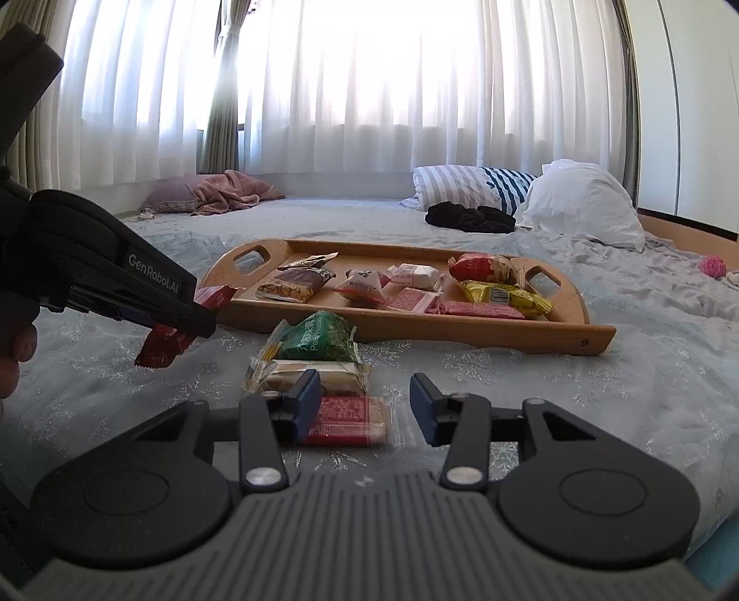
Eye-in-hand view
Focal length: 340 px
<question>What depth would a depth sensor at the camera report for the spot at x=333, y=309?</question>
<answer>~245mm</answer>
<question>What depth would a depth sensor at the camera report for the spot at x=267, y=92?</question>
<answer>~1599mm</answer>
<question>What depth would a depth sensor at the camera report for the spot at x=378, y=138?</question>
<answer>~1647mm</answer>
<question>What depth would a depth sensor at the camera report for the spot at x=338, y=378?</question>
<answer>~179mm</answer>
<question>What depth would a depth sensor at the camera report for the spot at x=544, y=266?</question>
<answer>~362mm</answer>
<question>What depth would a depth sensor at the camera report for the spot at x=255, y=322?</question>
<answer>~253mm</answer>
